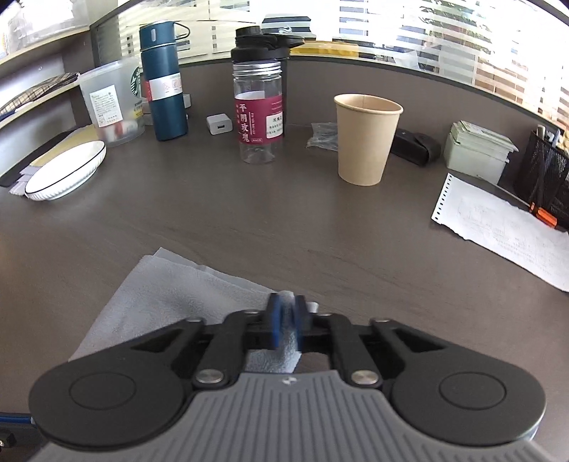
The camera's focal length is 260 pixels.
point (165, 89)/point (252, 70) closer to camera: point (252, 70)
camera-to-point (198, 86) distance: 47 cm
point (164, 245) vs point (307, 64) closest: point (164, 245)
point (209, 173) depth (from camera): 33 cm
distance from camera to point (291, 268): 21 cm
distance between point (198, 86) and point (307, 64): 24 cm
